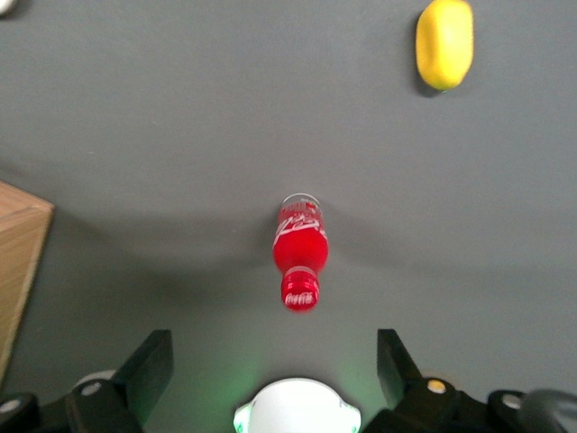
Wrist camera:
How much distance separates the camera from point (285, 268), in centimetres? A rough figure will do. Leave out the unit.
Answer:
28
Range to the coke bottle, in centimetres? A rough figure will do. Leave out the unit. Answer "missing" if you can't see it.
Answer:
29
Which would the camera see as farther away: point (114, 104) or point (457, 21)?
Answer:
point (114, 104)
